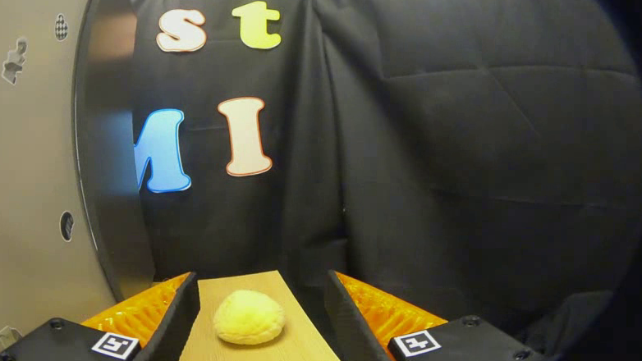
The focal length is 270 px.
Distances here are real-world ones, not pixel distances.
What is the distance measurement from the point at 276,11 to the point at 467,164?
100.0cm

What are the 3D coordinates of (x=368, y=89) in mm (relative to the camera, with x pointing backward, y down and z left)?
(-855, -353, -177)

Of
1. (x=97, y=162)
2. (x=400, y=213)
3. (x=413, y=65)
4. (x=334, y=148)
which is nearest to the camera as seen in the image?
(x=97, y=162)

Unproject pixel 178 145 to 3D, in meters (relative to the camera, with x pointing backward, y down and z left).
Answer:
(-0.753, -0.129, 0.459)

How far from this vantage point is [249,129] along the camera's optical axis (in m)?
0.890

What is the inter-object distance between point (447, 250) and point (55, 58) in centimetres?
101.8

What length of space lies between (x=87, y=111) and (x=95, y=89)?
2.29 inches

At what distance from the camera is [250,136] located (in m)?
0.895

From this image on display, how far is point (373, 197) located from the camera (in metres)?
0.890

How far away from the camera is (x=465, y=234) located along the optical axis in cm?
69.6

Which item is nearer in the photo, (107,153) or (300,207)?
(107,153)

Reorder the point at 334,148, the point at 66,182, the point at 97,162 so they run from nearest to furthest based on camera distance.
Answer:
the point at 66,182
the point at 97,162
the point at 334,148

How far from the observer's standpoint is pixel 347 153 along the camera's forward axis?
0.925m

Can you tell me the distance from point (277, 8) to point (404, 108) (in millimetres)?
745

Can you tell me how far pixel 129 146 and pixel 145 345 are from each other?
604 millimetres

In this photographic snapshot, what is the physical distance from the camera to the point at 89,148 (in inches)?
10.60

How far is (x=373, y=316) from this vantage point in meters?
0.103

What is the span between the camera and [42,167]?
0.533ft

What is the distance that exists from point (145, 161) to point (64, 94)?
543 millimetres

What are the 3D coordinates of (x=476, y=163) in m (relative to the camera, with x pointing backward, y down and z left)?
(-0.645, -0.046, -0.445)

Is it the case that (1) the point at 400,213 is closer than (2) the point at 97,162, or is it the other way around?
(2) the point at 97,162

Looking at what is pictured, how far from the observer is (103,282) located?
271mm

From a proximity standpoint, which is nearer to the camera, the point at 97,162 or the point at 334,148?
the point at 97,162
